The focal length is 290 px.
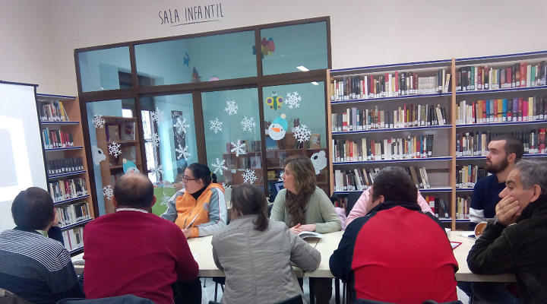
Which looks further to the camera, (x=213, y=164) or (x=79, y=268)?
(x=213, y=164)

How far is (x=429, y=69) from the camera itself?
3.21m

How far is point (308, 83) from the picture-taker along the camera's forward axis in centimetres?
360

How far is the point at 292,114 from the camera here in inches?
145

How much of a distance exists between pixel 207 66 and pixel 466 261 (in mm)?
3533

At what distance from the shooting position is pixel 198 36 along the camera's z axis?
384cm

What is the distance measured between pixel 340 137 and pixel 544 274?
8.07 feet

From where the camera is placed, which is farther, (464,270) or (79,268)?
(79,268)

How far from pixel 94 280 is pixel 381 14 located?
363cm

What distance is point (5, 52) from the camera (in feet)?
11.8

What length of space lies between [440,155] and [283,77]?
2.08 meters

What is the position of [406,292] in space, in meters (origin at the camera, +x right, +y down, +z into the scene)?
(0.55, 0.58, 1.19)

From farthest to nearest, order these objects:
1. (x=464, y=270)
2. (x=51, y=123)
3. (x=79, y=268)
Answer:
1. (x=51, y=123)
2. (x=79, y=268)
3. (x=464, y=270)

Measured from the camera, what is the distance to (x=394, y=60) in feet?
11.1

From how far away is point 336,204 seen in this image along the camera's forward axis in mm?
3424

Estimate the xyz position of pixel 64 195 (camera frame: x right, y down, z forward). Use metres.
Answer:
(-2.79, 0.58, 3.85)

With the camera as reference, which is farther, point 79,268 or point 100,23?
point 100,23

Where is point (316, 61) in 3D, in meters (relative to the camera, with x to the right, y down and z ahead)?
(0.53, -1.12, 3.58)

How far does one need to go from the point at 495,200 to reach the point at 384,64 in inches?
67.4

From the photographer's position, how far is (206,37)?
3859 millimetres

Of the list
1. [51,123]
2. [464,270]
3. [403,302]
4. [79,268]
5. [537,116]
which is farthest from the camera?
[51,123]

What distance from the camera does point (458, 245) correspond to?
5.85 ft

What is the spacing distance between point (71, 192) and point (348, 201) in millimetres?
3688
